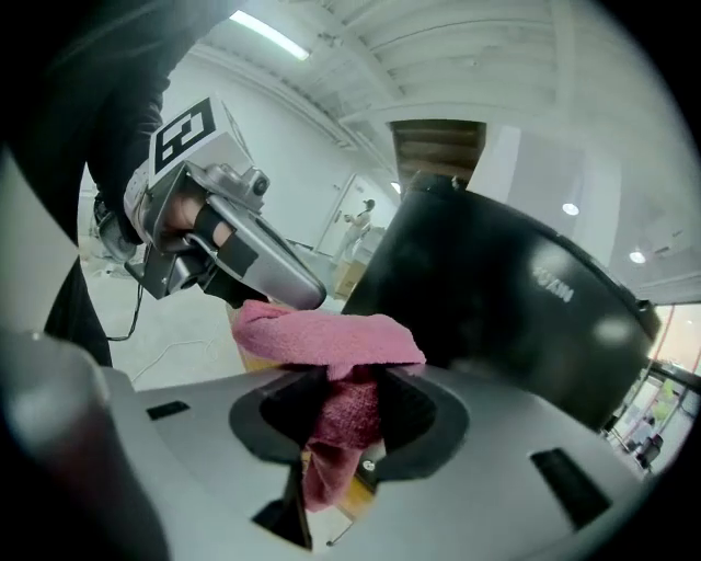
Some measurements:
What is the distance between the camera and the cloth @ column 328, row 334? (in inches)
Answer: ~3.2 in
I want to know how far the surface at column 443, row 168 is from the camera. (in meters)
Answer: ~1.861 m
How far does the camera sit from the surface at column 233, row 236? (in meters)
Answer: ~0.094 m
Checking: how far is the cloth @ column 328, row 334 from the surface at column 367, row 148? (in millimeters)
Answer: ~3530 mm
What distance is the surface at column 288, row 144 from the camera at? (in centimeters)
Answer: ~233.6 cm
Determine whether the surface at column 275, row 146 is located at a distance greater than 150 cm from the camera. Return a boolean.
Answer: true
